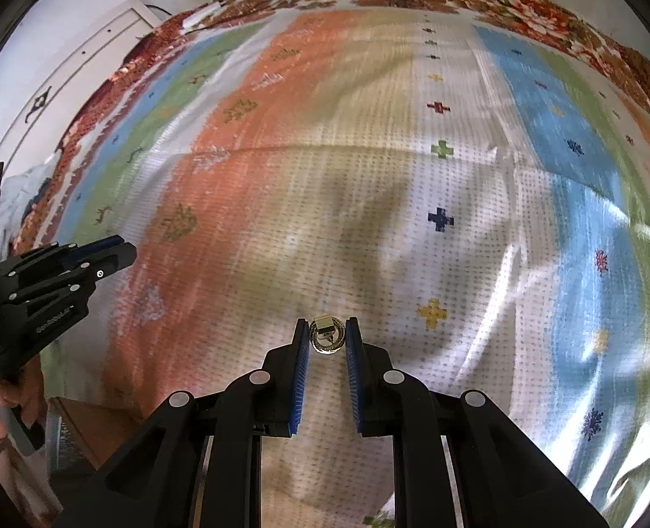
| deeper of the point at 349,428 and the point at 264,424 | the point at 349,428 |
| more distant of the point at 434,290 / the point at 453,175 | the point at 453,175 |
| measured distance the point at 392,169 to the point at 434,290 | 8.5 cm |
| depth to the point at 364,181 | 16.6 cm |
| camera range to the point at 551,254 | 12.1 cm |
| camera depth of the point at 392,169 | 16.4 cm |
